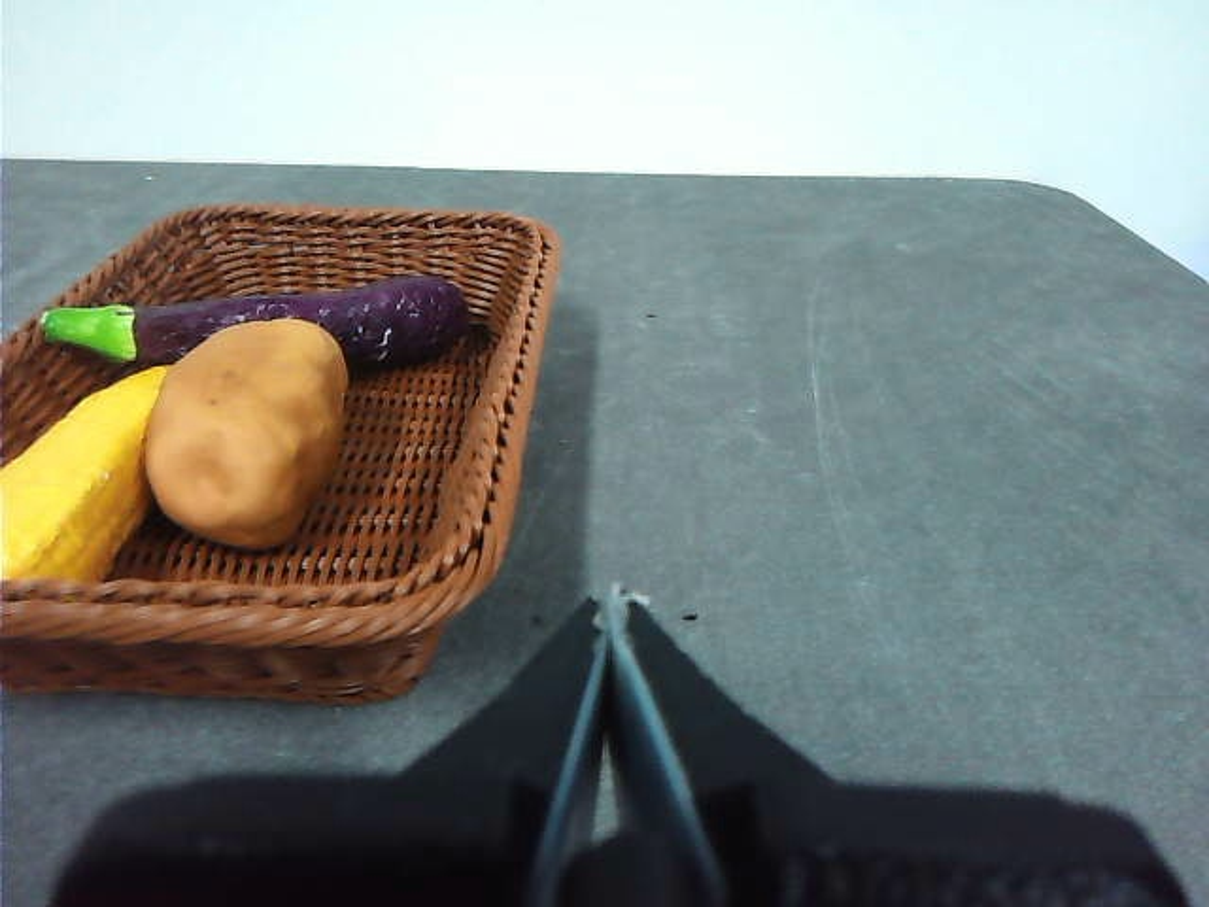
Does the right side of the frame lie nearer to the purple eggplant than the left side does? no
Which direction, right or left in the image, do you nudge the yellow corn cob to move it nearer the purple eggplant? right
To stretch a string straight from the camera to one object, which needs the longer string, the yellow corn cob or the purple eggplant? the purple eggplant
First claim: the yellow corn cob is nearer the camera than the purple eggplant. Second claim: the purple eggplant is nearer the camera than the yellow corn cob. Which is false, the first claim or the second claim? the second claim
